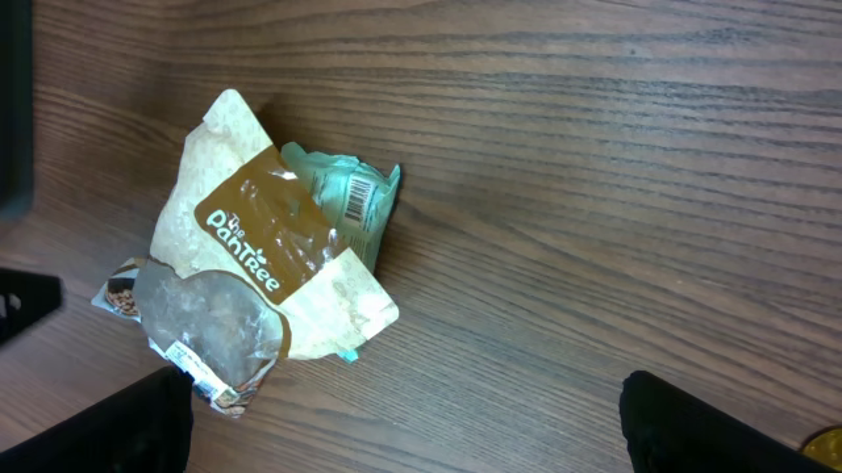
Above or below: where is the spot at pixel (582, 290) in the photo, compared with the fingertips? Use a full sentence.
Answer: The spot at pixel (582, 290) appears above the fingertips in the photo.
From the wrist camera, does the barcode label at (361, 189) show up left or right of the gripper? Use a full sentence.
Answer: Relative to the gripper, the barcode label at (361, 189) is on the left.
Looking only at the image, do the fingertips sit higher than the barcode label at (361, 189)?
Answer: No.
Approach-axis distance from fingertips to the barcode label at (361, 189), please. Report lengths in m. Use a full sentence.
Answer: Only counting the approach direction, the barcode label at (361, 189) is forward of the fingertip plane by 0.17 m.
